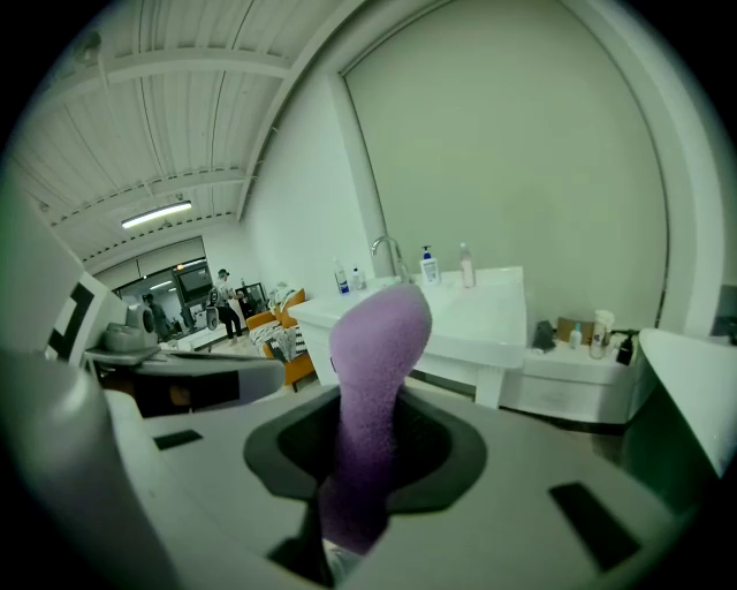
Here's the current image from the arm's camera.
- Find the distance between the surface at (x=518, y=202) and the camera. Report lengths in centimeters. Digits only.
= 56.1
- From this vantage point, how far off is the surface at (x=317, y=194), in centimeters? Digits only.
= 118.9
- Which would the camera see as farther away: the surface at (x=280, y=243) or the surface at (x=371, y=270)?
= surface at (x=280, y=243)
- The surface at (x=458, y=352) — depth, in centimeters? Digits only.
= 28.3
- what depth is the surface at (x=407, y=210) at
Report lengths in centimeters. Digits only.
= 94.9
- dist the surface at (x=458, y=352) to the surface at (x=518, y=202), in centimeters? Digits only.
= 75.3
